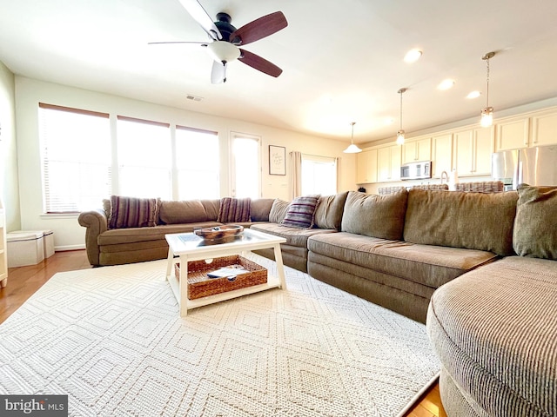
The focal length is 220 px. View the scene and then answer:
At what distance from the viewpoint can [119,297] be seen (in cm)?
180

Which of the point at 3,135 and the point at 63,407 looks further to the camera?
the point at 3,135

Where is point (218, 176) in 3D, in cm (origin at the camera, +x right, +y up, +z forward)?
(-128, 67, 467)

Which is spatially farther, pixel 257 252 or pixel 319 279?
pixel 257 252

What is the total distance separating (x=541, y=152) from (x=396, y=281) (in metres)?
3.48

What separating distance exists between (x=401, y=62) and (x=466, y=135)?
2.88 m

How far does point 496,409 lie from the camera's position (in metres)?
0.53

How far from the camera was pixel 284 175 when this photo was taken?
546cm

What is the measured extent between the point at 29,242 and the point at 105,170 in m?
1.45

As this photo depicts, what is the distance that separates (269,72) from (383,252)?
2166 millimetres

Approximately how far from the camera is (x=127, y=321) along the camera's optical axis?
4.75ft

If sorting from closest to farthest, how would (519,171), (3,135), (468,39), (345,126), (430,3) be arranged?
1. (430,3)
2. (468,39)
3. (3,135)
4. (519,171)
5. (345,126)

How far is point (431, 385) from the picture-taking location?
932 mm

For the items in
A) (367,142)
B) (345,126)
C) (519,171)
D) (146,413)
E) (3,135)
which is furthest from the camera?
(367,142)

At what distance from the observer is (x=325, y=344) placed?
1.20 m

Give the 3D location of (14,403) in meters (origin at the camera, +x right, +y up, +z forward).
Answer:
(-1.02, -0.76, 0.85)

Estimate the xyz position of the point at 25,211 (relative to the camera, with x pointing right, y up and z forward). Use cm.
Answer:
(-367, -4, 320)

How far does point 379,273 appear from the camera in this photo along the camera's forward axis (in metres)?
1.58

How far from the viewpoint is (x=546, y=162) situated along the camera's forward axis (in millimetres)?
2996

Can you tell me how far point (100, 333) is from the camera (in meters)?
1.32

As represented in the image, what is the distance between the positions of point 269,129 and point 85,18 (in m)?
3.52

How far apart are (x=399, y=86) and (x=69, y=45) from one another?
4220 millimetres
